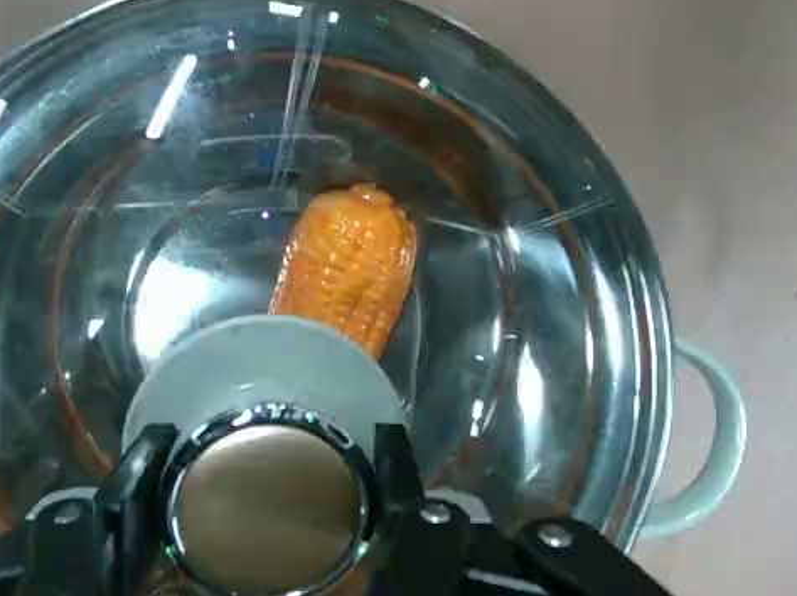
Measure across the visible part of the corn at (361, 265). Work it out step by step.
True span ≈ 5.0 cm
Opposite edges: (289, 234), (412, 287)
Apparent span = √((412 − 289)² + (287 − 234)²) = 134 px
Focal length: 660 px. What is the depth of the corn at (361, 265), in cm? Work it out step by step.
Distance from the camera = focal length × true span ÷ apparent span = 660 × 5.0 ÷ 134 = 24.6 cm
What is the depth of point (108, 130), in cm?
20.8
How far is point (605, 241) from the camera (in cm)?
19.9
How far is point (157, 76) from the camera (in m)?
0.20
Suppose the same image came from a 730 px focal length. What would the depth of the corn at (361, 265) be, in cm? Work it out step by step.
Distance from the camera = focal length × true span ÷ apparent span = 730 × 5.0 ÷ 134 = 27.2 cm
